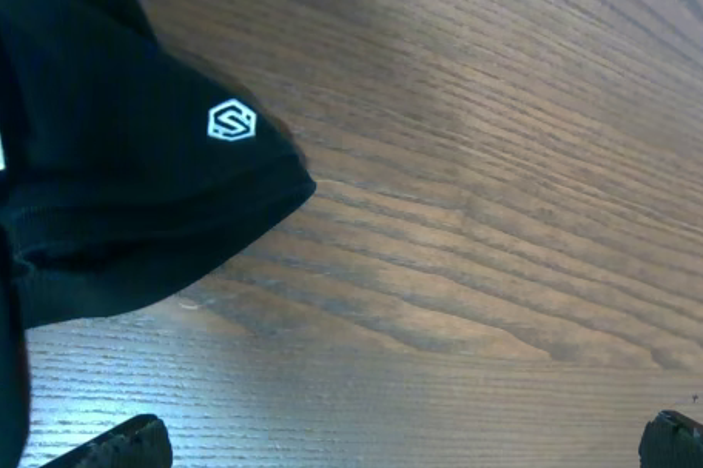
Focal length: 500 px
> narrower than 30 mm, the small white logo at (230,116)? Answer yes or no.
yes
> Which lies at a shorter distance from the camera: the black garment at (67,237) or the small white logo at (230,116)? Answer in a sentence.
The nearer to the camera, of the black garment at (67,237) and the small white logo at (230,116), is the black garment.
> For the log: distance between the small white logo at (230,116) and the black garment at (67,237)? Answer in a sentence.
The actual distance between the small white logo at (230,116) and the black garment at (67,237) is close to 0.070 m.
